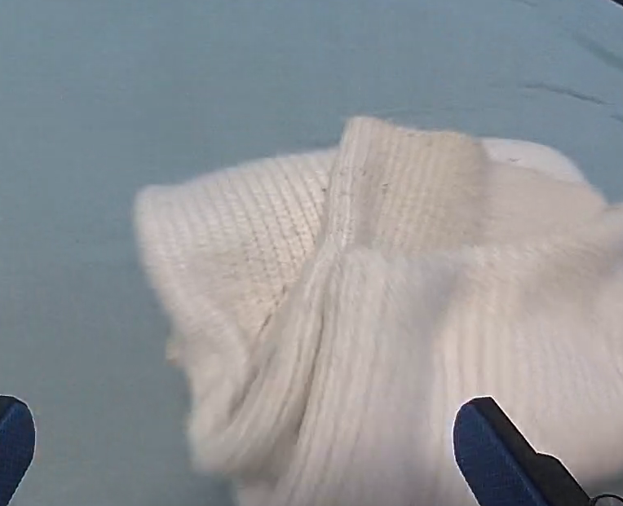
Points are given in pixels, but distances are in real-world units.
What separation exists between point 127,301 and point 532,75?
38.6cm

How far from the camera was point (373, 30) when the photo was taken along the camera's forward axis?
0.40m

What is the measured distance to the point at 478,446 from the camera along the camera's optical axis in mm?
99

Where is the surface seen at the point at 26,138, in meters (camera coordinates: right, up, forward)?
(-0.194, 0.080, 0.298)

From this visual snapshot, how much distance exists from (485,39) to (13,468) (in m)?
0.48

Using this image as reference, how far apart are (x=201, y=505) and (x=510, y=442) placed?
165mm

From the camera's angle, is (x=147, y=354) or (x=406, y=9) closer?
(x=147, y=354)

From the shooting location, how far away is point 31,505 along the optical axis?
188 millimetres

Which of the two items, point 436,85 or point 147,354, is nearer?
point 147,354

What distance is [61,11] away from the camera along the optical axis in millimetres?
381

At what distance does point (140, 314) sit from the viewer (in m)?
0.25

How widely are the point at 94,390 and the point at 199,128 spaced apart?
18.4cm

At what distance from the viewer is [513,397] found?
6.68 inches

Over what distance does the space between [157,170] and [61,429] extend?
0.17 m

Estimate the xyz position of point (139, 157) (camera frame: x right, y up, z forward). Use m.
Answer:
(-0.109, 0.061, 0.302)

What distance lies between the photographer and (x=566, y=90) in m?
0.41

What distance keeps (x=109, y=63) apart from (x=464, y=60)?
295 millimetres

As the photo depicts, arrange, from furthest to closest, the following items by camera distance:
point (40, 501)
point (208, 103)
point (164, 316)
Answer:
point (208, 103)
point (164, 316)
point (40, 501)

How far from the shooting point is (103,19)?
1.244 ft

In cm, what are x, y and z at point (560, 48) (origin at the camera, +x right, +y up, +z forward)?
(26.8, 21.0, 44.8)

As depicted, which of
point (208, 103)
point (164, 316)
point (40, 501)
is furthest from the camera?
point (208, 103)

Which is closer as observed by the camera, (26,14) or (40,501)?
(40,501)

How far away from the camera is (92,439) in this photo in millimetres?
211
